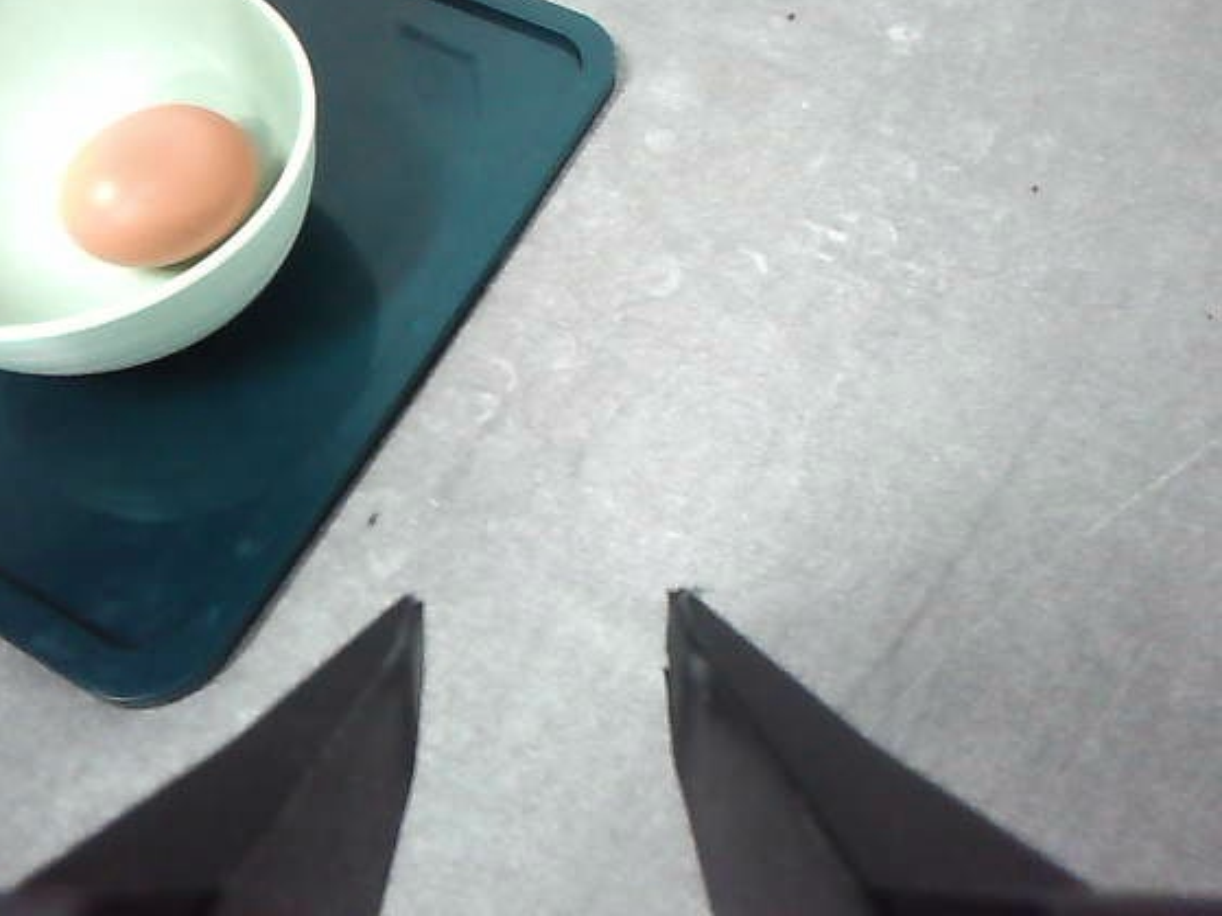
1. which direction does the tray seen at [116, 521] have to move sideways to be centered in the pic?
Right.
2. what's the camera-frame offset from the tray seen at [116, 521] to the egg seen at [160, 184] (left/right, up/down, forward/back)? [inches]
Right by 0.4 inches, up by 3.7 inches, forward by 0.1 inches.
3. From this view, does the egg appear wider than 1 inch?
Yes.
